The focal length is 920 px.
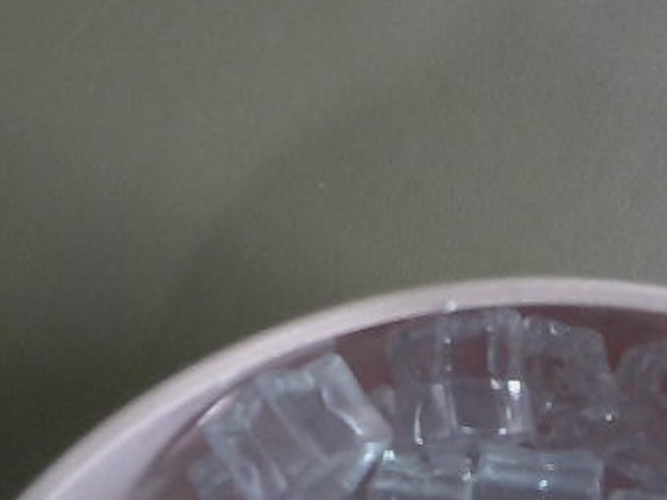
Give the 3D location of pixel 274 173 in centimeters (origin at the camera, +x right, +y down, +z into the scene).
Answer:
(-1.4, -1.9, 22.7)

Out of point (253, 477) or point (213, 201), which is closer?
point (253, 477)

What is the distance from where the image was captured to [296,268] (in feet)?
0.753

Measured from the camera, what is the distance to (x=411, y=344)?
0.174m

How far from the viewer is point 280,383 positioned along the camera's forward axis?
17.1 centimetres

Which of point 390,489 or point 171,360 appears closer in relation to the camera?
point 390,489

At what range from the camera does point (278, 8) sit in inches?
8.74

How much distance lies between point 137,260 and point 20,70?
0.177ft

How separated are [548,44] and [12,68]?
0.130 metres

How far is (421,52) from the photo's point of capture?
0.720 feet

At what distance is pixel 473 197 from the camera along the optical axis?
223 mm

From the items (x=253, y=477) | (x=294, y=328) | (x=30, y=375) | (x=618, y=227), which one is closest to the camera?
(x=294, y=328)

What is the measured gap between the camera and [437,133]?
22.2 centimetres

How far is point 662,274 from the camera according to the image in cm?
22.0

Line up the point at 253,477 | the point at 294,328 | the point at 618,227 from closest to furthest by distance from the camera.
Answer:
the point at 294,328, the point at 253,477, the point at 618,227

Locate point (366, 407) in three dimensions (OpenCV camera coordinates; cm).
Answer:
(0.6, 3.0, 17.8)

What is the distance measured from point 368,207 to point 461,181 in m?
0.024

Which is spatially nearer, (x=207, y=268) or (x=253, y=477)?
(x=253, y=477)

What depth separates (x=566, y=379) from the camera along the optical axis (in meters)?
0.174

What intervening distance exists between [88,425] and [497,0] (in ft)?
0.477

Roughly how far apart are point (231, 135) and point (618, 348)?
0.107 metres

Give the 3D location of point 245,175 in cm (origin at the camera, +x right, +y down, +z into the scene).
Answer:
(-2.1, -1.8, 22.8)

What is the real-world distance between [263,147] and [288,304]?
3.9 centimetres
